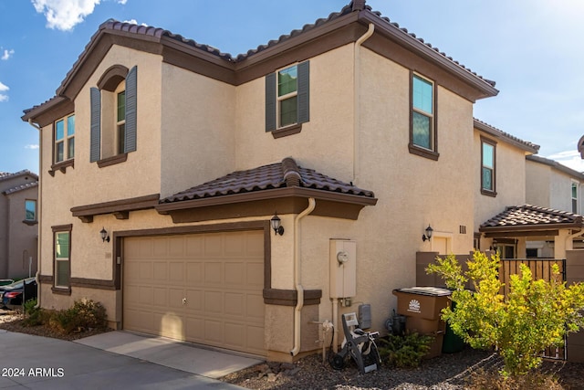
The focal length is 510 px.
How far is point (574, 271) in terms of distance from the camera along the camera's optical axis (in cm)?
818

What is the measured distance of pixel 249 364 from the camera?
8516 millimetres

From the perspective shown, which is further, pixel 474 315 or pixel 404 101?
pixel 404 101

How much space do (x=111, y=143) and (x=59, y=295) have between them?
4934 millimetres

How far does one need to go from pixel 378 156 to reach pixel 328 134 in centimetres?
106

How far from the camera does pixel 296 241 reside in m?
8.38

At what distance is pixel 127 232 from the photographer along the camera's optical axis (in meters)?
12.0

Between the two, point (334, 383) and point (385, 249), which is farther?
point (385, 249)

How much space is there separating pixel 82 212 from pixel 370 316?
7765mm

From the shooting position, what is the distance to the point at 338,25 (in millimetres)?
9500

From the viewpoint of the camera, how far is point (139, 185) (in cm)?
1105

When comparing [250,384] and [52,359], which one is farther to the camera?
[52,359]

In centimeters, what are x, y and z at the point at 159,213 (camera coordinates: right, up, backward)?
(-276, -38, -1066)

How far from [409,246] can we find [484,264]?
12.7 ft

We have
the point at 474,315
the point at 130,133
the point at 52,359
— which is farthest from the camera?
the point at 130,133

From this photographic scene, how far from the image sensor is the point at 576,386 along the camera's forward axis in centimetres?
693

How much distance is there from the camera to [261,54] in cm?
1105

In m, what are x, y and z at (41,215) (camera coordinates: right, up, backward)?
(-7.81, -0.63, -16.00)

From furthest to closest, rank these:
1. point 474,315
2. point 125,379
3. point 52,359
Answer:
point 52,359
point 125,379
point 474,315

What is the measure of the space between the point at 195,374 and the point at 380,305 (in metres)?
3.69

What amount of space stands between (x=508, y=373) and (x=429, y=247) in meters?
5.14

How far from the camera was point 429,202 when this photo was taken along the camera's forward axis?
37.6ft

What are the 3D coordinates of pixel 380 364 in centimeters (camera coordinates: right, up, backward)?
(139, -267, -807)
